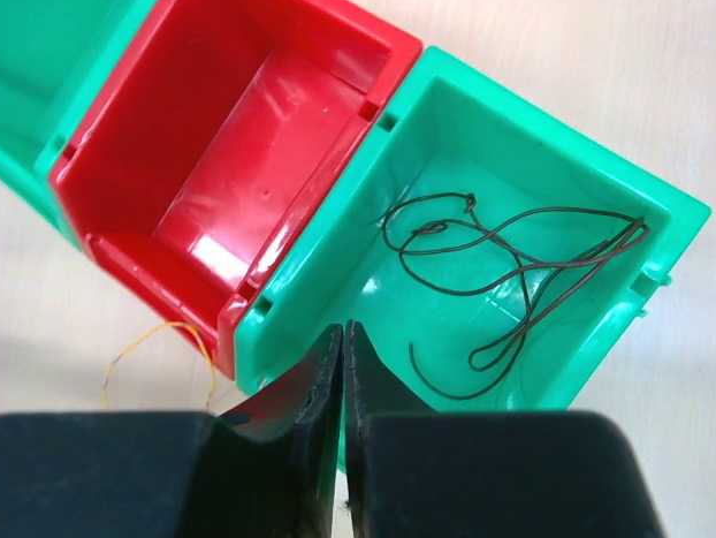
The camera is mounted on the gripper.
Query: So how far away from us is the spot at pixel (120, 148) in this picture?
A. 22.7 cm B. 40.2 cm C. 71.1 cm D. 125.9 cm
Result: A
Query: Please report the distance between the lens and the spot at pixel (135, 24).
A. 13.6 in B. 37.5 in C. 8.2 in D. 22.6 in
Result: C
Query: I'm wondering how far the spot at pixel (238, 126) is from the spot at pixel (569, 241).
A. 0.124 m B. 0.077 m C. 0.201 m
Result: C
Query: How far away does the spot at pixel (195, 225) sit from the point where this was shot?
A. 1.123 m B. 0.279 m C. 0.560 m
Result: B
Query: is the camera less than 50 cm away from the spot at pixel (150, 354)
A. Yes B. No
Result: A
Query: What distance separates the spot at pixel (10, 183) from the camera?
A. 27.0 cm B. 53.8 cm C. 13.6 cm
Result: A
